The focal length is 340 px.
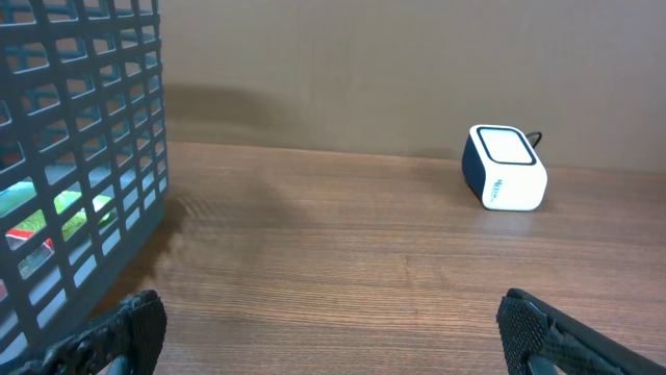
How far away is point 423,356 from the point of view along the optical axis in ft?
0.89

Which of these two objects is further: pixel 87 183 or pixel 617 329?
pixel 617 329

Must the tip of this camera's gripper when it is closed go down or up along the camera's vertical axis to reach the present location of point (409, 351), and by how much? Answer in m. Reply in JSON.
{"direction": "down", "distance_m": 0.099}

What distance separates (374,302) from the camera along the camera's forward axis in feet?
1.04

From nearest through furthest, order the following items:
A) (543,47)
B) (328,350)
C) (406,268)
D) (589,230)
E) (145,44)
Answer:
(328,350), (145,44), (406,268), (589,230), (543,47)

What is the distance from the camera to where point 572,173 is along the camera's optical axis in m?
0.61

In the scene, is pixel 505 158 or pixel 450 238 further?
pixel 505 158

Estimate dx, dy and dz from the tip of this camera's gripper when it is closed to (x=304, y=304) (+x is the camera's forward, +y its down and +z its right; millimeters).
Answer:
(214, 73, -26)

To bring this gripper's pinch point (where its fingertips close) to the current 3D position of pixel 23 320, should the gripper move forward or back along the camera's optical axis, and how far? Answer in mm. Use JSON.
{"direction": "forward", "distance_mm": 108}

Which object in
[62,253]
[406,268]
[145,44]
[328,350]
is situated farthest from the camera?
[406,268]

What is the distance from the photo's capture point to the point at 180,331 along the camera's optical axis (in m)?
0.28

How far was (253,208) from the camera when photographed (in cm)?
43.8

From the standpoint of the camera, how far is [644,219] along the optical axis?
485mm

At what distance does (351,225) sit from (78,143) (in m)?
0.29

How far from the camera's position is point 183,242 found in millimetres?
373

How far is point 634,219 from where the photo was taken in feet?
1.58

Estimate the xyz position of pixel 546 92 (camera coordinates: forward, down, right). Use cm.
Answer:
(56.5, -16.2, 36.0)

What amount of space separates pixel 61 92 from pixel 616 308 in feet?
1.63

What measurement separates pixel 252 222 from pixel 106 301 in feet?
0.54

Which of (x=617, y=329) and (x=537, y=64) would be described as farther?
(x=537, y=64)

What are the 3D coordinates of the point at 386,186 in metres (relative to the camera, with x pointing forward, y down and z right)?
(0.515, -0.002, 0.080)

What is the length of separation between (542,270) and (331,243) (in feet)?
0.78

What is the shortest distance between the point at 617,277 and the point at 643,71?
38.9 centimetres

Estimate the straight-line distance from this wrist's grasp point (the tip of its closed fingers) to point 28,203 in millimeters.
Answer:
203

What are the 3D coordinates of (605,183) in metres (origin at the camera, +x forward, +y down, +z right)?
(0.577, -0.008, 0.468)

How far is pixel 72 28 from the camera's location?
0.21 meters

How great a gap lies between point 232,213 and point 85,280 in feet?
0.59
